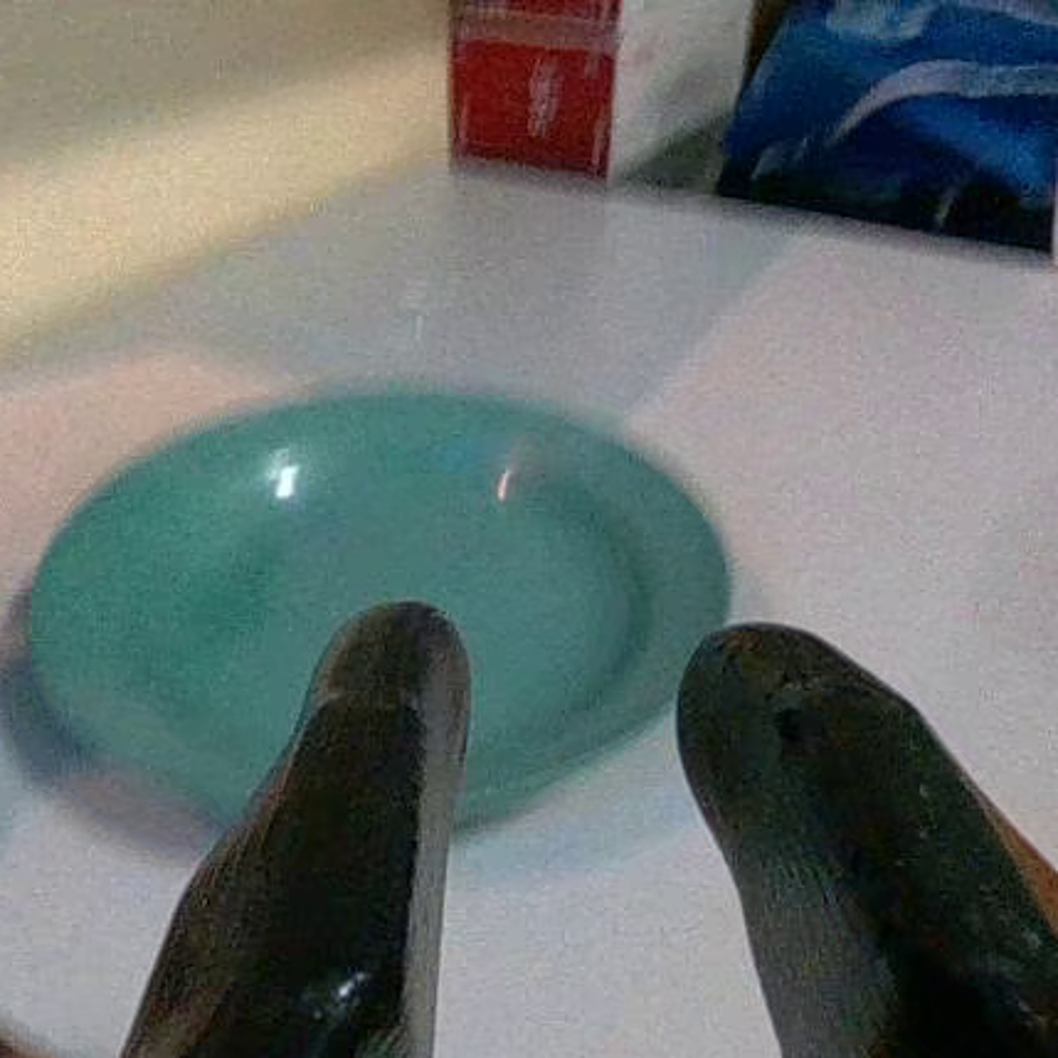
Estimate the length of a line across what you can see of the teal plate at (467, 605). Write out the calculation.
Actual size ≈ 20.5 cm
Edge pixels: (33, 597), (726, 611)
Size in pixels = √((726 - 33)² + (611 - 597)²) = 693 px
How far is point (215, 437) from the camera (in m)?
0.369
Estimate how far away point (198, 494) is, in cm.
35.7
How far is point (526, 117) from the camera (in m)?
0.767
